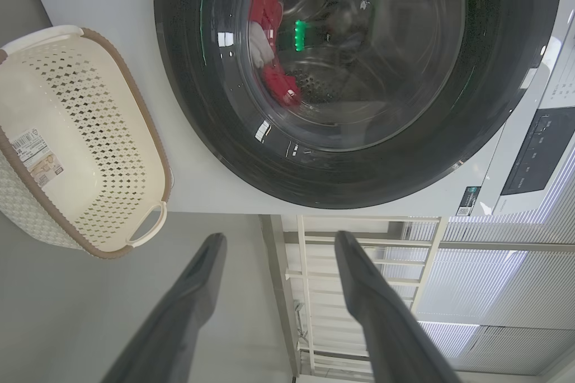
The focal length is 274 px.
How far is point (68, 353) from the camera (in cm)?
46.7
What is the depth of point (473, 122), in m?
0.364
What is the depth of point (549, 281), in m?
1.483
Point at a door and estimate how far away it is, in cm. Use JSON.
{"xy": [481, 111], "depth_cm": 35.6}
